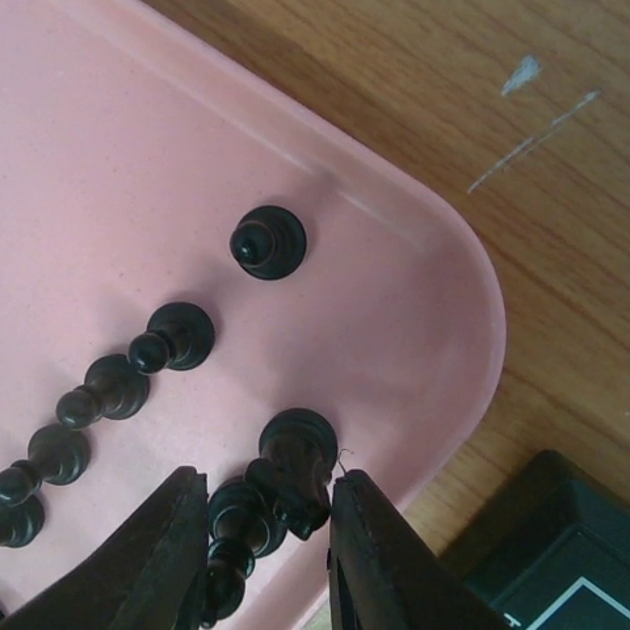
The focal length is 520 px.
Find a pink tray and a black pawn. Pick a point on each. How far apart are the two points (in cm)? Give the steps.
Pink tray: at (64, 189), depth ≈ 12.0 cm
Black pawn: at (179, 337), depth ≈ 10.9 cm
Difference in the image plane ≈ 4.5 cm
Depth difference = 12.0 - 10.9 = 1.1 cm
Distance = √(difference in the image plane² + depth difference²) = √(4.5² + 1.1²) = 4.6 cm
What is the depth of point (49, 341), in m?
0.13
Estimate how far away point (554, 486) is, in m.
0.10
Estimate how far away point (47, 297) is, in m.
0.12
